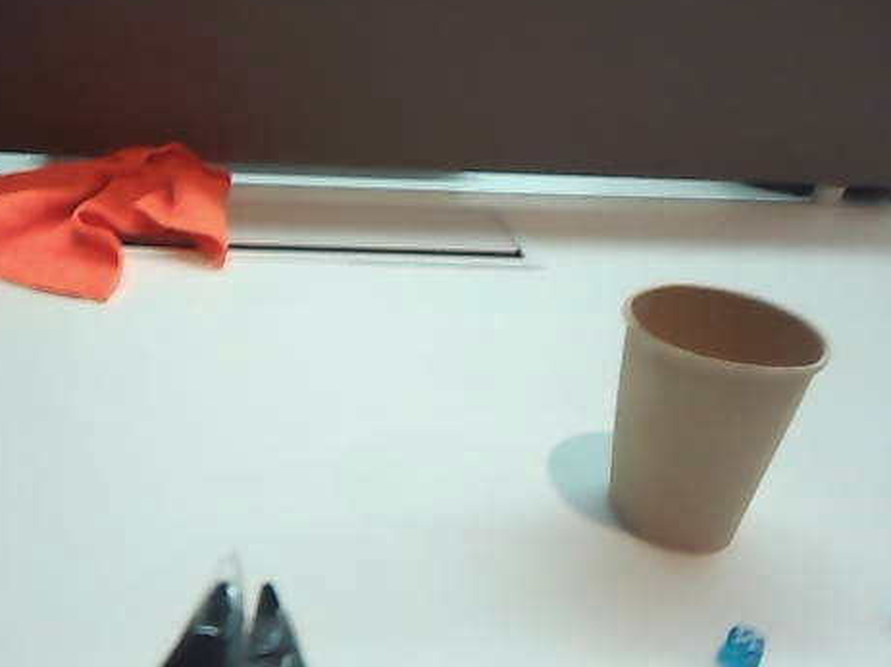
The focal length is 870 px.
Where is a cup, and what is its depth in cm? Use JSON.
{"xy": [722, 364], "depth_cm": 31.6}
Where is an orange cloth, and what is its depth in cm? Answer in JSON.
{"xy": [47, 227], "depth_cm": 58.8}
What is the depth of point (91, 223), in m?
0.590
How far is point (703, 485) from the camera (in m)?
0.343
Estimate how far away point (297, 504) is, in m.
0.372
